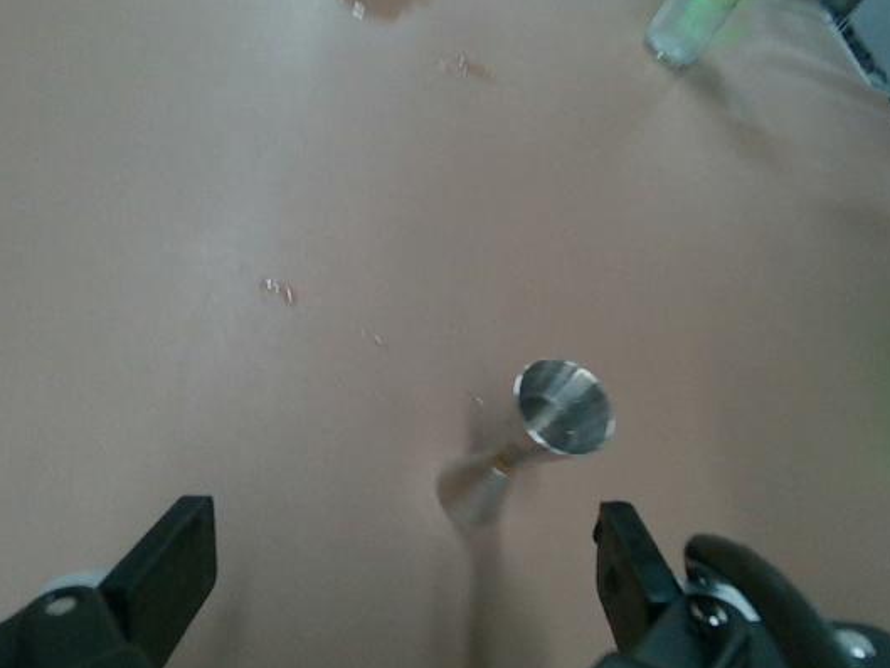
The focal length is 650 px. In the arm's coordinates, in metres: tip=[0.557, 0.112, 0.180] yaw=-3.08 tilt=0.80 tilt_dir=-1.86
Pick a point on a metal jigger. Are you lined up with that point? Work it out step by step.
Metal jigger: at (567, 418)
Spot straight below the gripper: (300, 650)
Gap right in the image ≈ 0.099 m
Gap up in the image ≈ 0.086 m
Image right, in the arm's axes = (cos(yaw), sin(yaw)) = (cos(-3.08), sin(-3.08)) = (-0.998, -0.062)
Image up, in the arm's axes = (-sin(yaw), cos(yaw)) = (0.062, -0.998)
Move = gap right × image right + gap up × image up = 0.099 × (-0.998, -0.062) + 0.086 × (0.062, -0.998) = (-0.093, -0.092) m
Goal = tip + move = (0.557, 0.112) + (-0.093, -0.092) = (0.464, 0.020) m
Distance to move = √((-0.093)² + (-0.092)²) = 0.131 m
Lined up (within 0.02 m)? 0.131 ≥ 0.02, so no
